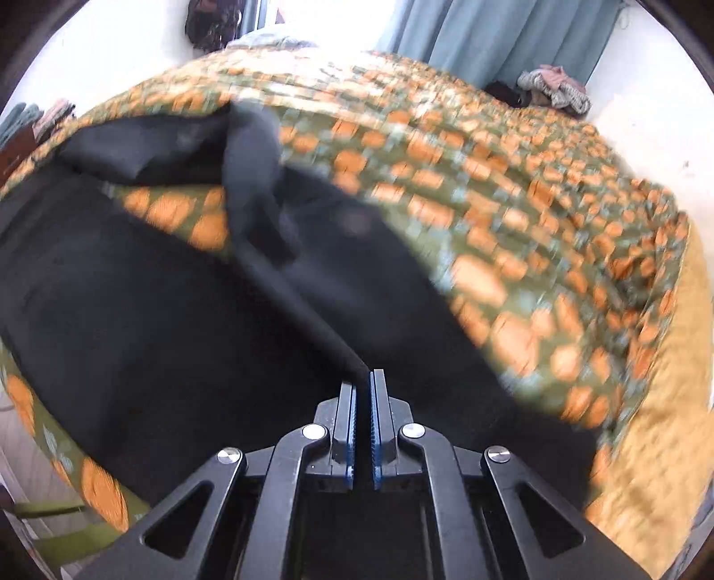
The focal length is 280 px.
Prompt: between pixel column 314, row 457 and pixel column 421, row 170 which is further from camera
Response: pixel column 421, row 170

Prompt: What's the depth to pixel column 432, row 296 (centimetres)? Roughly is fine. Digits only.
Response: 20

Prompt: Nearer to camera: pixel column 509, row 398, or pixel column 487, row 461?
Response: pixel column 487, row 461

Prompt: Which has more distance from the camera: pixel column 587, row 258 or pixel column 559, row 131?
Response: pixel column 559, row 131

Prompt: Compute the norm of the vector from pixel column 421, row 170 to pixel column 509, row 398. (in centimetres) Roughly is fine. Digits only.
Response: 27

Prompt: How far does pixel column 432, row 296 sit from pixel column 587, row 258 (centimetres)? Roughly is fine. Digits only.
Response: 31

